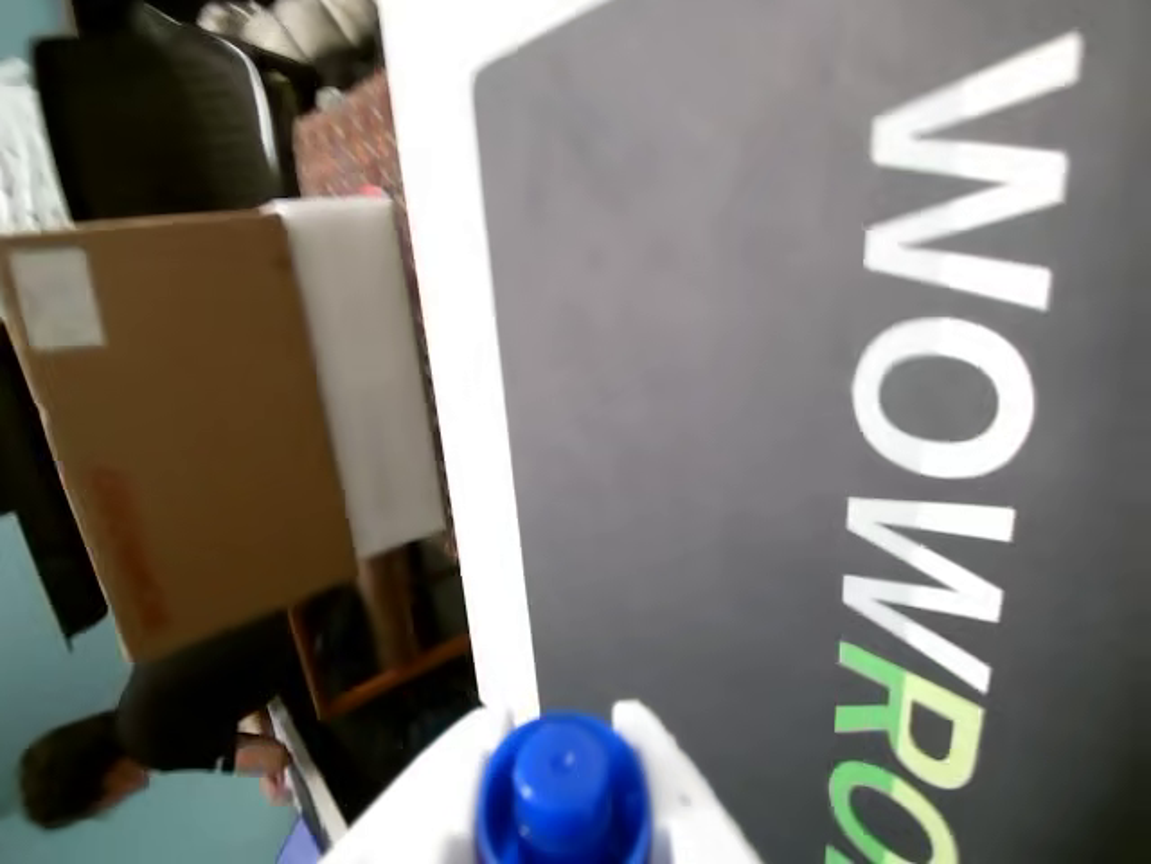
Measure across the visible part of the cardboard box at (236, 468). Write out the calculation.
Physical span ≈ 40.0 cm
Endpoints: (189, 216), (263, 613)
Span in pixels = √((263 − 189)² + (613 − 216)²) = 404 px
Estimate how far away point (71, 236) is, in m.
0.50
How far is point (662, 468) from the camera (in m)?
0.23
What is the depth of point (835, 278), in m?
0.16
